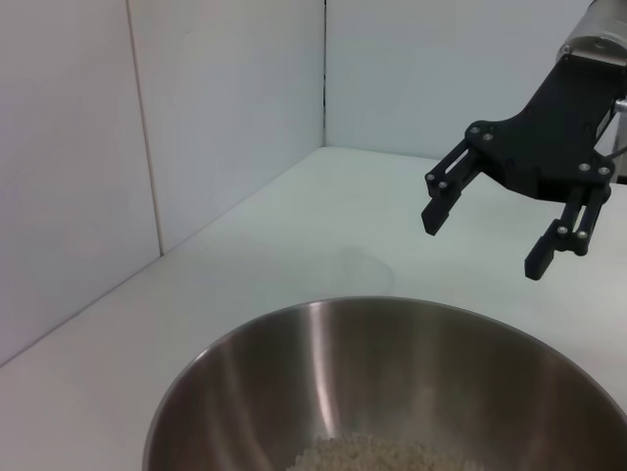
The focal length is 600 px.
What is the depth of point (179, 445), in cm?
29.2
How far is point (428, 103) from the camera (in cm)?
83.0
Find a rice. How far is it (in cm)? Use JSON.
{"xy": [354, 451], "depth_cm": 36.9}
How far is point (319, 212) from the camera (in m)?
0.698
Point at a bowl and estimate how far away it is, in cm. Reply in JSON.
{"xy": [447, 378], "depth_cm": 37.5}
